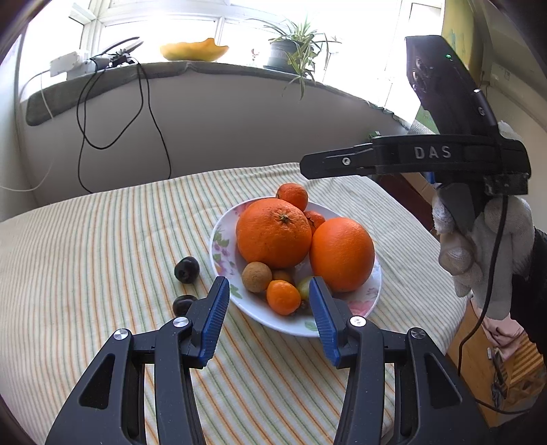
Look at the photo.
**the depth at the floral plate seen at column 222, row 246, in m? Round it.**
Roughly 0.19 meters from the viewpoint.

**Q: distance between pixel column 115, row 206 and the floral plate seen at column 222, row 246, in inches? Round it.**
Around 7 inches, point to point.

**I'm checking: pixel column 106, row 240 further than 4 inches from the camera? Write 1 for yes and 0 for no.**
1

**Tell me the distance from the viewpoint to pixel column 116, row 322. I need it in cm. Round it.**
That's 13 centimeters.

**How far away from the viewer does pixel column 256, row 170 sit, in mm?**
That's 370 millimeters.

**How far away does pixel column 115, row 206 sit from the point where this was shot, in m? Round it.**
0.23 meters, roughly.

